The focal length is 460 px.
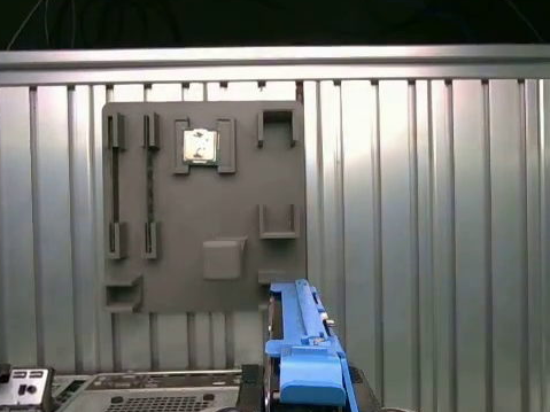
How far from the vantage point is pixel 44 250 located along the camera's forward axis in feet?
1.549

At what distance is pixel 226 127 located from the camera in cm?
45.9

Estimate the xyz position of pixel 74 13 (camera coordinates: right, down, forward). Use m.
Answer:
(-0.575, -0.552, 1.296)

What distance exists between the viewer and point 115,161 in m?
0.459

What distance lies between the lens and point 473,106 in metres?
0.483

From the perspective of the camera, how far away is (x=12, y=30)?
51.01 inches

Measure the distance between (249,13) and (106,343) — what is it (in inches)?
42.97

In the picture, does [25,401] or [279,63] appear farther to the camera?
[279,63]

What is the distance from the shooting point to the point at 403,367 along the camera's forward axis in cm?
48.0

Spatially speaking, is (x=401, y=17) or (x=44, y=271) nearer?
(x=44, y=271)

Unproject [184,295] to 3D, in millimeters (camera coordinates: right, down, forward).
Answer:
(-94, 93, 468)

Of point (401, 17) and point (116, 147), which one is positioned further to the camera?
point (401, 17)

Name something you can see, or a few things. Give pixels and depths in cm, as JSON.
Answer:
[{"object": "desk", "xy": [461, 217], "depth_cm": 48.2}, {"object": "grey fixture plate", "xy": [202, 206], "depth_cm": 46.7}]

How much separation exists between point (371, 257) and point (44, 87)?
38.5 centimetres

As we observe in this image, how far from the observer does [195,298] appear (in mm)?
469

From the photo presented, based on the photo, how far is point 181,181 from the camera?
0.465 metres

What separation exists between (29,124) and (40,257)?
5.49 inches

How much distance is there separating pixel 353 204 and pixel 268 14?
3.280ft
